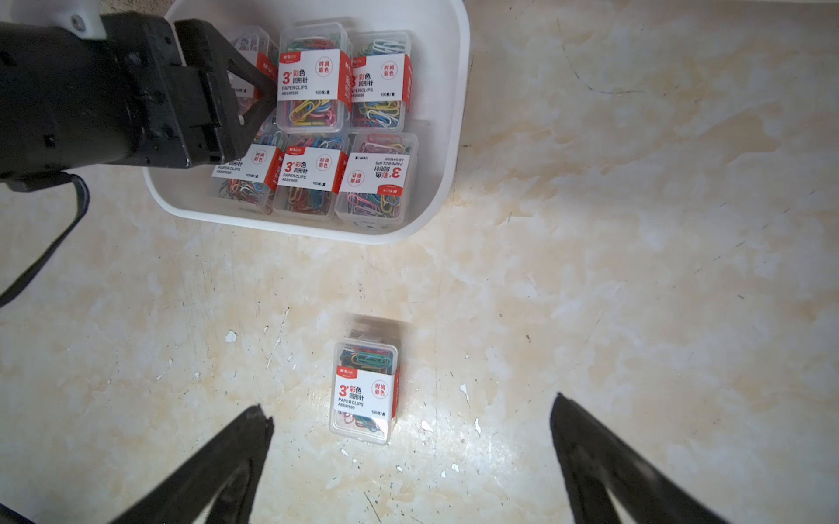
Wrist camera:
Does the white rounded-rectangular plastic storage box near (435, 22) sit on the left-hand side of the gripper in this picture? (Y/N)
N
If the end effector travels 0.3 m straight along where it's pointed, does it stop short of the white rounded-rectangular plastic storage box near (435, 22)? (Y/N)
N
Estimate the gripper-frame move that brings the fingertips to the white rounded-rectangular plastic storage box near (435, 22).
right: 0.015 m, up: 0.132 m and forward: 0.192 m
